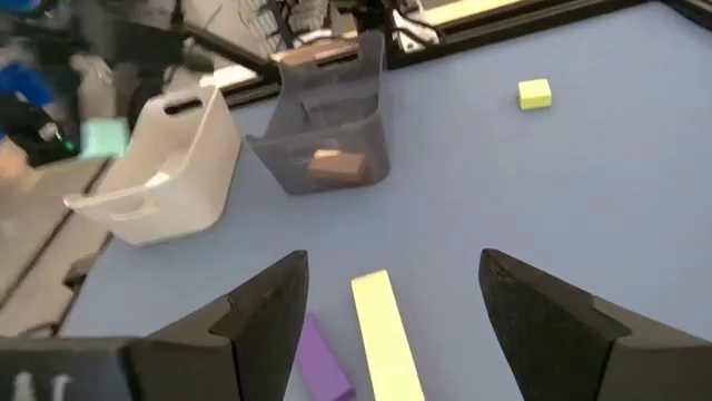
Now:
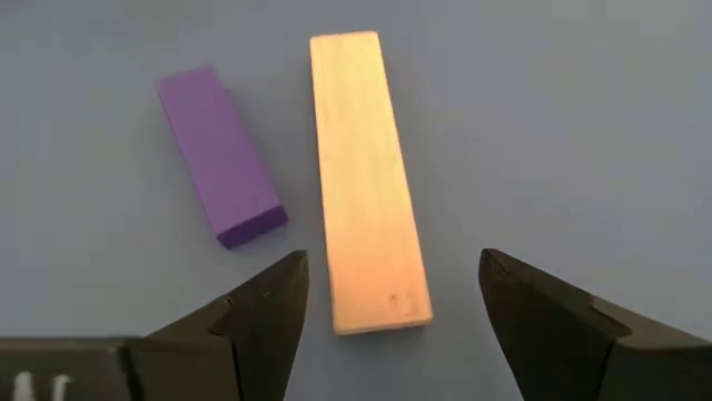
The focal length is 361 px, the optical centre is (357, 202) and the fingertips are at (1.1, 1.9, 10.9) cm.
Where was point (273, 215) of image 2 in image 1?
[348, 393]
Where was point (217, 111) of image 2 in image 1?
[312, 334]
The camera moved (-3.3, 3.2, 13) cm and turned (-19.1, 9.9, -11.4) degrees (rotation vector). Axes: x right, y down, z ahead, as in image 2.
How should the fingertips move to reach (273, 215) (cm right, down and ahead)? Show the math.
Match in image 1: (348, 393)
Lens distortion: small, but there's too little parallax to triangulate reliably
Depth by eye ≈ 12.4 cm
Right of the camera = (x − centre x) × depth ÷ focal length = (273 − 357) × 12.4 ÷ 361 = -2.9 cm
Down from the camera = (y − centre y) × depth ÷ focal length = (215 − 202) × 12.4 ÷ 361 = 0.4 cm
From the fingertips = (right, down, depth) − fingertips = (-2.9, 0.4, 12.4) − (1.1, 1.9, 10.9) = (-4.0, -1.5, 1.5) cm
Would the fingertips close on that exact spot? no
